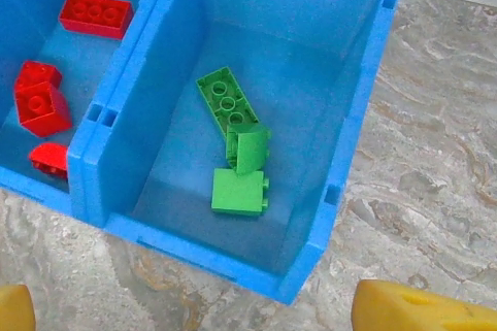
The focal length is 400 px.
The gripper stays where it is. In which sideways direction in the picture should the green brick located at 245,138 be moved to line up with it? left
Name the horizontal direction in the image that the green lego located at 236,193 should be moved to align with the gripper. left
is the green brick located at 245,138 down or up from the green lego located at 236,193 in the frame up
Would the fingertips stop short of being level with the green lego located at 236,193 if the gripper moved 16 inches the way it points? No
